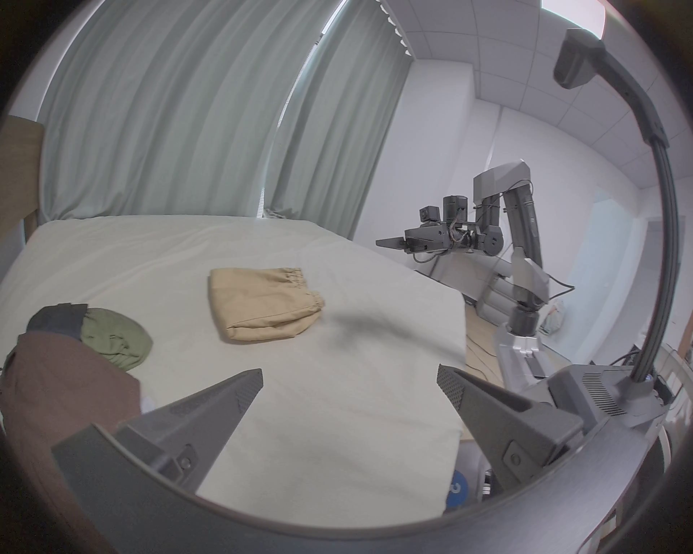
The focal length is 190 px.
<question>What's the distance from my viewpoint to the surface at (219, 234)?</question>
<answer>Roughly 0.72 m.</answer>
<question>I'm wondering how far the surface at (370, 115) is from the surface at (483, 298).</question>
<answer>Roughly 2.56 m.</answer>
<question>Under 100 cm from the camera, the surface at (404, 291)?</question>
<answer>Yes.</answer>
